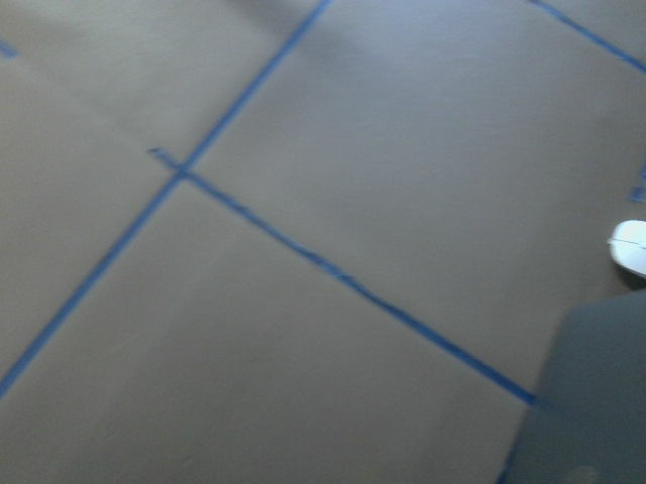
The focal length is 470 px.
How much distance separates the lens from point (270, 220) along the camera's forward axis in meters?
0.443

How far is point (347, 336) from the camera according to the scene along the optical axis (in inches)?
16.60

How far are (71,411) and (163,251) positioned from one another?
0.151 m

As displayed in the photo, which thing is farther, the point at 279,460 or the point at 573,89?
the point at 573,89

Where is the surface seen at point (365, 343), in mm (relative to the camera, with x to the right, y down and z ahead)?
(38, 89, 422)

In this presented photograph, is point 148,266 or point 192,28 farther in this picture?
point 192,28

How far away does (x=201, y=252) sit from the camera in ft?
1.409

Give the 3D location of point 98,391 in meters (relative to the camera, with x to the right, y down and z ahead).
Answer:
(-0.187, 0.123, 0.390)

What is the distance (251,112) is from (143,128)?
0.346 feet

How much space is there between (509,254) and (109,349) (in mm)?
377

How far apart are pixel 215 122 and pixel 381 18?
220 millimetres

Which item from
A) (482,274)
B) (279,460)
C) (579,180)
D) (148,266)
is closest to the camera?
(279,460)

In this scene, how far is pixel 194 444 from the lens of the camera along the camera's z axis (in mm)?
387

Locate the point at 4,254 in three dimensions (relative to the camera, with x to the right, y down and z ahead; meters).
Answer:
(-0.281, 0.009, 0.412)

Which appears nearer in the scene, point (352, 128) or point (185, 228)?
point (185, 228)

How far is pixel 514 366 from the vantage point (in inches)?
16.92

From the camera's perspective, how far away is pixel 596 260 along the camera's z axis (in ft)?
1.534

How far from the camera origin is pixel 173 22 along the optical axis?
0.491 meters

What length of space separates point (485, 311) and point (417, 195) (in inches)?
5.06

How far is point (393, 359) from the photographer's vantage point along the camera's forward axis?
1.379 ft

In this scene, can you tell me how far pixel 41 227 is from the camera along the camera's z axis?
0.422 meters

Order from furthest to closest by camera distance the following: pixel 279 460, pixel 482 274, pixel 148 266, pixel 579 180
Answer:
pixel 579 180
pixel 482 274
pixel 148 266
pixel 279 460

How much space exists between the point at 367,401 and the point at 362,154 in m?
0.236
